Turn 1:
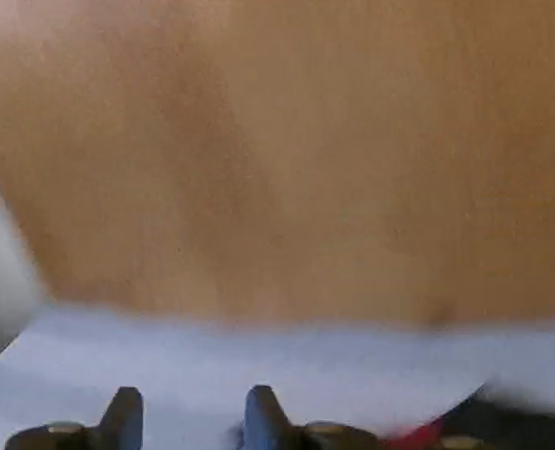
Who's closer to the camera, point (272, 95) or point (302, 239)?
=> point (272, 95)
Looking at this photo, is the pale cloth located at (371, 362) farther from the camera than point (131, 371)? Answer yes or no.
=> no
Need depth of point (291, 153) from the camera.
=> 35.2 centimeters
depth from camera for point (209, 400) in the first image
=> 45.2 centimeters
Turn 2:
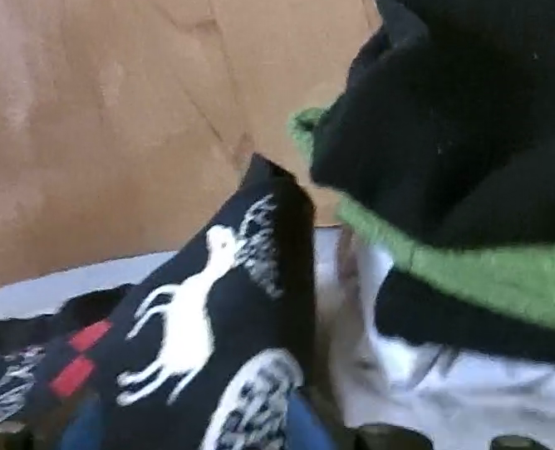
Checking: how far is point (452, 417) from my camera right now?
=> 17.5 centimeters
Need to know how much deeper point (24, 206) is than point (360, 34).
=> 7.0 centimeters
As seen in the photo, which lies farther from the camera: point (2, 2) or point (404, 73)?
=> point (2, 2)
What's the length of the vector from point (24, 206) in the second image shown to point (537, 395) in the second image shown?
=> 28.7 centimeters
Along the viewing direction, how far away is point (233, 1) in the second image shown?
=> 27.3 centimeters
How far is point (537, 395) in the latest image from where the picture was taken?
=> 16.6 centimeters
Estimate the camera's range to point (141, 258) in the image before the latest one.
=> 48.2 centimeters
